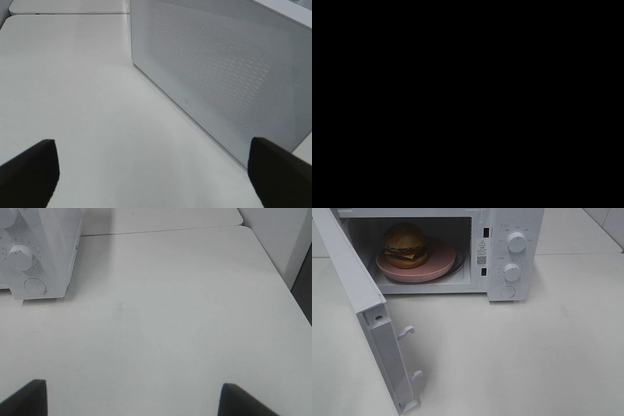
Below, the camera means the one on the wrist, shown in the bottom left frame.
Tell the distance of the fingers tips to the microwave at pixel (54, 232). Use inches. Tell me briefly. The Euclidean distance from the gripper fingertips to the microwave at pixel (54, 232) is 16.6 inches.
